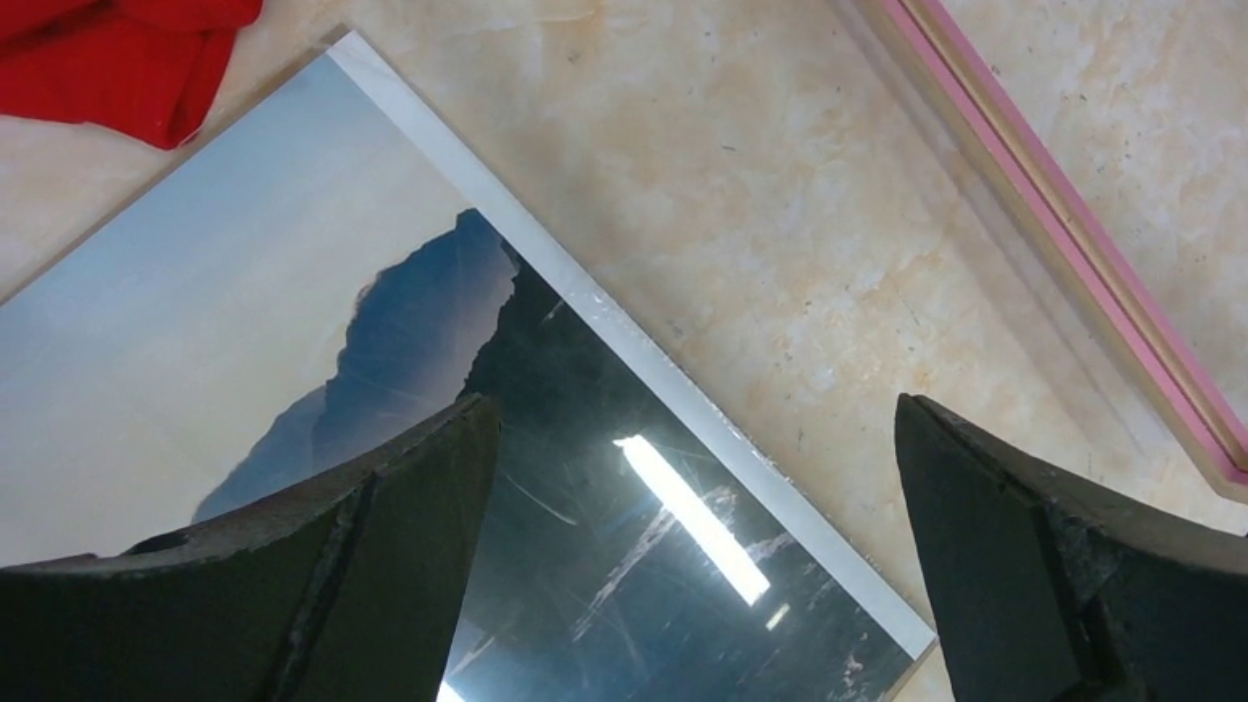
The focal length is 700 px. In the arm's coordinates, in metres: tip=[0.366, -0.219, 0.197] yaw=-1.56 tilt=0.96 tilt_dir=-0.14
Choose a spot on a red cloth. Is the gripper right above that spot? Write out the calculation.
Red cloth: pixel (129, 2)
Going straight down, the gripper lands at: (619, 384)
Offset right in the picture: about -0.179 m
Offset up in the picture: about 0.137 m
Picture right, in the arm's axes = (cos(yaw), sin(yaw)) = (cos(-1.56), sin(-1.56)) = (0.011, -1.000)
Picture up, in the arm's axes = (-sin(yaw), cos(yaw)) = (1.000, 0.011)
Move = offset right * picture right + offset up * picture up = -0.179 * (0.011, -1.000) + 0.137 * (1.000, 0.011) = (0.135, 0.181) m
Goal = tip + move = (0.366, -0.219) + (0.135, 0.181) = (0.501, -0.038) m
Length of the move = sqrt(0.135^2 + 0.181^2) = 0.226 m
Lined up (within 0.02 m)? 0.226 >= 0.02, so no
